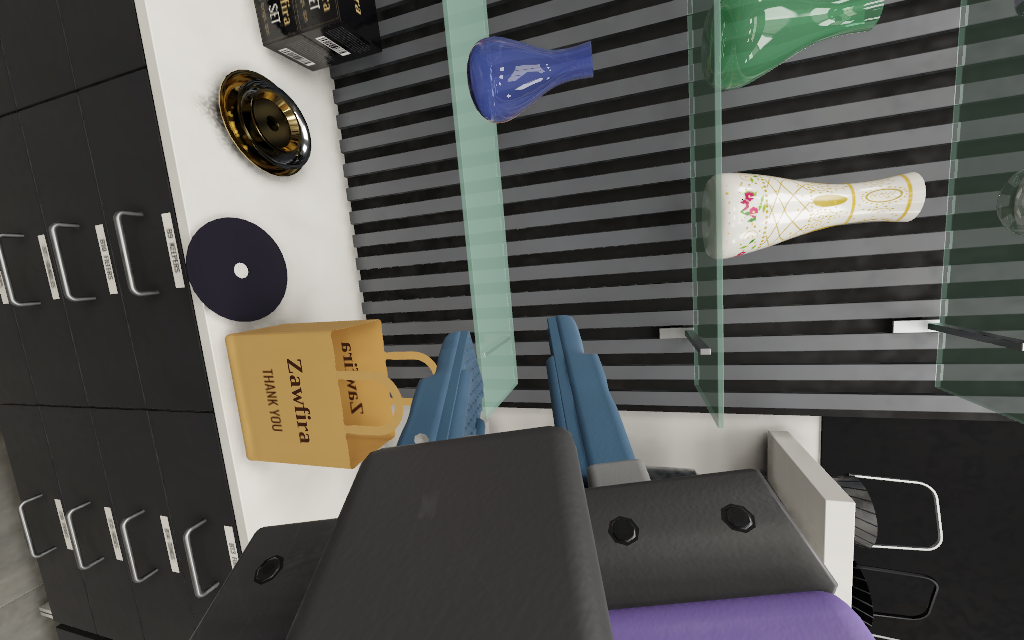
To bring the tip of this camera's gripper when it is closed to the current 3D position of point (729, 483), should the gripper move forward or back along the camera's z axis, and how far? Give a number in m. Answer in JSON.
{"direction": "back", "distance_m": 0.092}

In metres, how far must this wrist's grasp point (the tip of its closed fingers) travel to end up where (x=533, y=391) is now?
0.828

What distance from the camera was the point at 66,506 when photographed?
0.900 m

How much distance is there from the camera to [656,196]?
83.2 cm

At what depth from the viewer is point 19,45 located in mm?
708

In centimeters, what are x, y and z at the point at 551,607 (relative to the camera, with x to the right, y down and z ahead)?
(0.4, 2.6, 3.5)

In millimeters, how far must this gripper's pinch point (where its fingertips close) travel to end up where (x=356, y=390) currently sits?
742

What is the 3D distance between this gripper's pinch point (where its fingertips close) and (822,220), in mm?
699

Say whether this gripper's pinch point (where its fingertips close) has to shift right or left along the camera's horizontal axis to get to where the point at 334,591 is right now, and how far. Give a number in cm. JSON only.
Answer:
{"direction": "left", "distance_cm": 1.9}

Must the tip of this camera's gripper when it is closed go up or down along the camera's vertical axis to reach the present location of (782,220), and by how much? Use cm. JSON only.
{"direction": "up", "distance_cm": 17.2}

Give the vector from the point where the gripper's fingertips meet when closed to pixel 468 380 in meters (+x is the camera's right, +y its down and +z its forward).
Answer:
(-0.015, 0.006, -0.033)

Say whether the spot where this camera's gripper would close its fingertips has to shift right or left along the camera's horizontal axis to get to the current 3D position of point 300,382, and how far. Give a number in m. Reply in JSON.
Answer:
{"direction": "left", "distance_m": 0.372}

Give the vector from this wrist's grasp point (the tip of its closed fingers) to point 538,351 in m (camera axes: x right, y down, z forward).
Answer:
(0.065, 0.065, 0.789)

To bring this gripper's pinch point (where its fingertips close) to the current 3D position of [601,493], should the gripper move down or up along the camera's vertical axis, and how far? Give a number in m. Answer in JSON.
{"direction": "down", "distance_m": 0.017}

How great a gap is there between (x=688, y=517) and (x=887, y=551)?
117.2 centimetres

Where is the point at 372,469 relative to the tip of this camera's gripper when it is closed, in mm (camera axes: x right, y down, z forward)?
(-20, 7, -105)

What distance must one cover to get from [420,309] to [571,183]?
0.497 meters

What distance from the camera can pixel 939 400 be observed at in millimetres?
735

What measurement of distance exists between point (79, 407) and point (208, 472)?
37.5 centimetres

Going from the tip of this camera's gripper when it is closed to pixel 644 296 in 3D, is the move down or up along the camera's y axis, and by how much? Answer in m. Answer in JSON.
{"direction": "up", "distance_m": 0.066}
